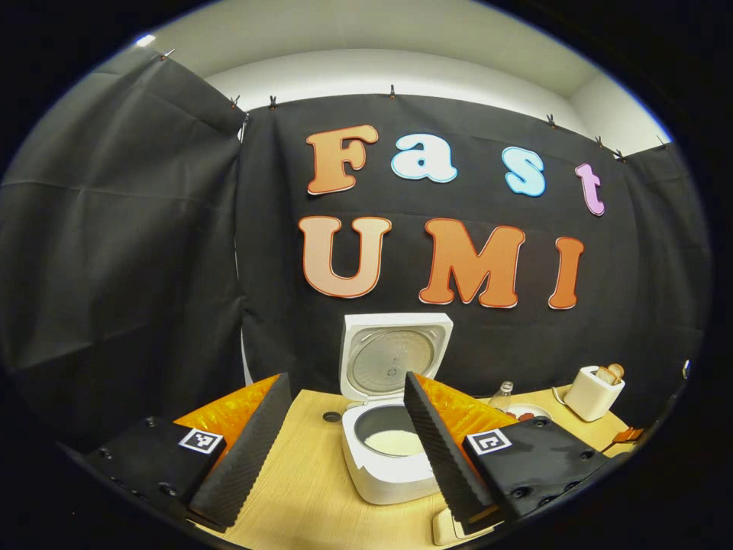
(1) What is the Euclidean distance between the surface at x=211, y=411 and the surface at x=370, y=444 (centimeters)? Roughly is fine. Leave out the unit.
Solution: 48
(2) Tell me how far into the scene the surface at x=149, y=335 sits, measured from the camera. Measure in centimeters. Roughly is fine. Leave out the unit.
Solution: 45
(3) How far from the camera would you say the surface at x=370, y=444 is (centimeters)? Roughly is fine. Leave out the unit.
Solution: 41
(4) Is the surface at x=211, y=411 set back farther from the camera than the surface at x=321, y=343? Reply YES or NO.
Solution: NO
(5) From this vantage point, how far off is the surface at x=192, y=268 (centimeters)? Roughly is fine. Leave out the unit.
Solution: 64
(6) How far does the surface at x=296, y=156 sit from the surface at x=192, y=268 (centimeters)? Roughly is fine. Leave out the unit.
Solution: 61
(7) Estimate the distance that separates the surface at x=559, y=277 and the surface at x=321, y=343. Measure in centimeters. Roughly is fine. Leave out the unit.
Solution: 95
